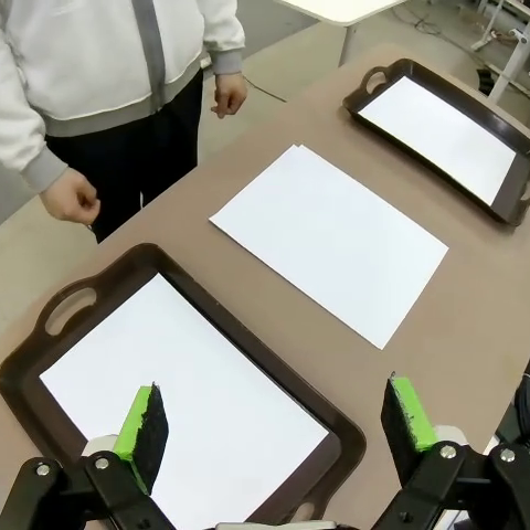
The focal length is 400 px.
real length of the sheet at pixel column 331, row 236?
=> roughly 30.1 cm
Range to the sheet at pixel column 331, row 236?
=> roughly 57.2 cm
